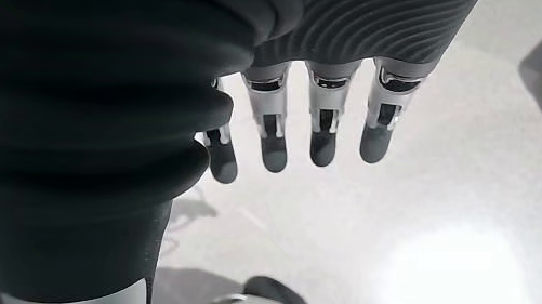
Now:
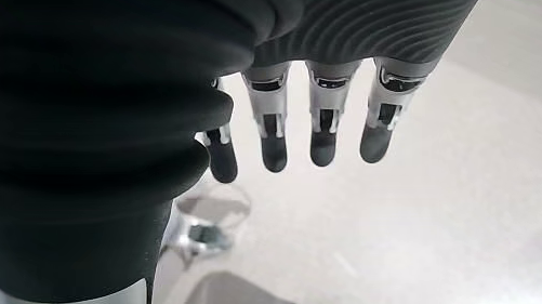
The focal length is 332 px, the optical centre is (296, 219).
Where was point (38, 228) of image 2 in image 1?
on the gripper
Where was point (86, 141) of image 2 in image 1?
on the gripper
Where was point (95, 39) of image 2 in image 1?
on the gripper
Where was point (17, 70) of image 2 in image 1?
on the gripper
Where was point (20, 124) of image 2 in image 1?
on the gripper
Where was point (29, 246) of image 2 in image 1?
on the gripper
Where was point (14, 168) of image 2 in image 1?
on the gripper
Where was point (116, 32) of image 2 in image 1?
on the gripper
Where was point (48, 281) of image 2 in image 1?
on the gripper
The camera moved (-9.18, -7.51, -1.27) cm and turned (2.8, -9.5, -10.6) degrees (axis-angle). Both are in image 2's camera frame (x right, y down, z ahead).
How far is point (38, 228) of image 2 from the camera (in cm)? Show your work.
In image 1: it moves with the camera, so can't triangulate
Estimated depth ≈ 5.8 cm
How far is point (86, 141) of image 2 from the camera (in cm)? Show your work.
In image 1: it moves with the camera, so can't triangulate
Estimated depth ≈ 5.2 cm
